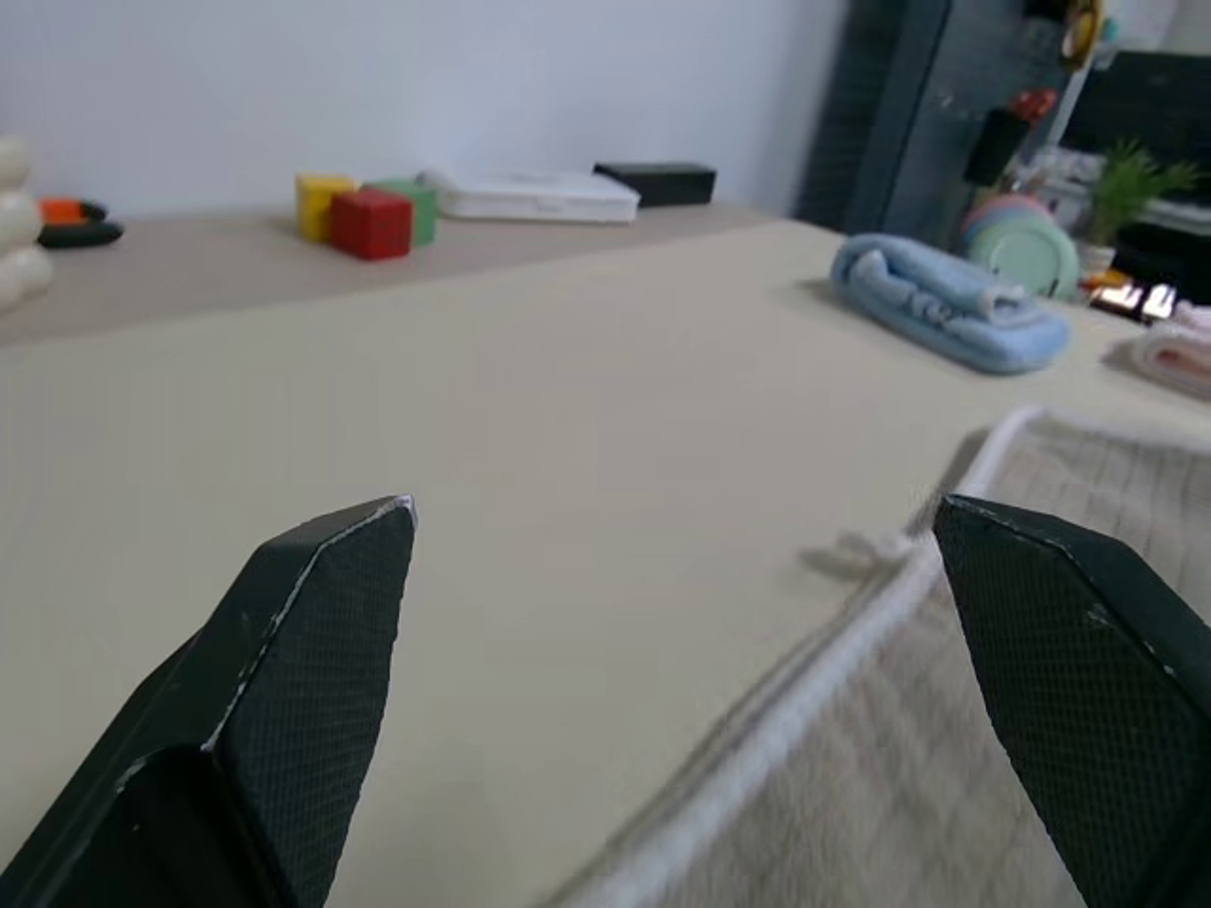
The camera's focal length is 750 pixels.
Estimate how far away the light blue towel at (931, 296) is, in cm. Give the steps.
Actual size ~ 17.7 cm
Endpoints: (841, 251), (1053, 357)
Apparent size = sqrt((1053 - 841)**2 + (357 - 251)**2) = 237 px
Depth = focal length * actual size / apparent size = 750 * 17.7 / 237 = 56.0 cm
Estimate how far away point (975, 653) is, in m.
0.09
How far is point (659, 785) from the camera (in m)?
0.18
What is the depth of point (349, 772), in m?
0.08
